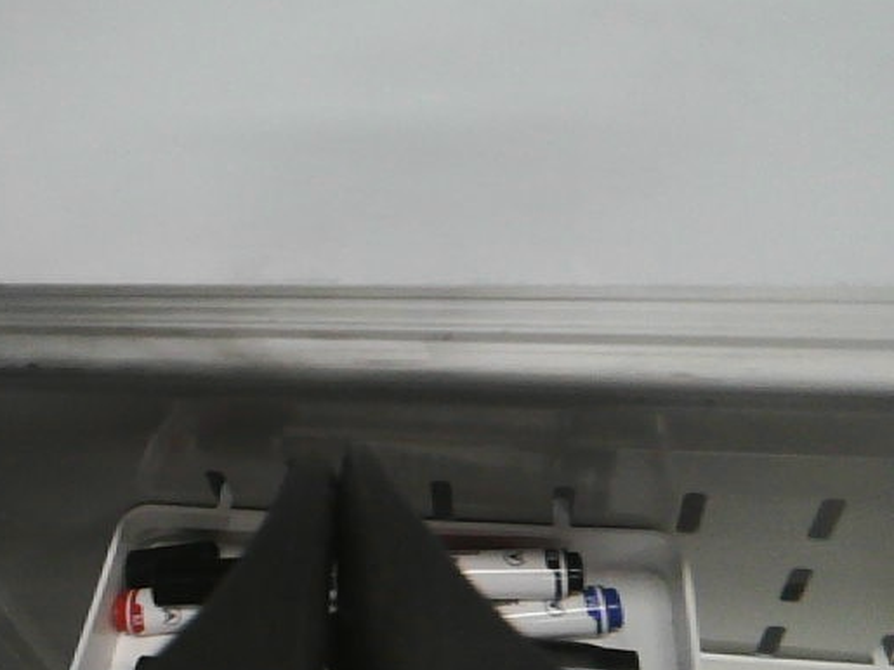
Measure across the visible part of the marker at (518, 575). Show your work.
Real span ≈ 1.7 cm
Opposite edges: (518, 549), (518, 599)
Span in the image = 599 - 549 = 50 px
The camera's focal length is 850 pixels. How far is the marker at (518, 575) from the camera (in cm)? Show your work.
Depth = focal length · real span / span in the image = 850 · 1.7 / 50 = 28.9 cm
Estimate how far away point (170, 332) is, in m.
0.18
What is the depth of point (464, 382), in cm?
16.8
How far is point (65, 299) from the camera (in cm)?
19.1
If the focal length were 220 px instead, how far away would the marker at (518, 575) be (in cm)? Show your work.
Depth = focal length · real span / span in the image = 220 · 1.7 / 50 = 7.5 cm
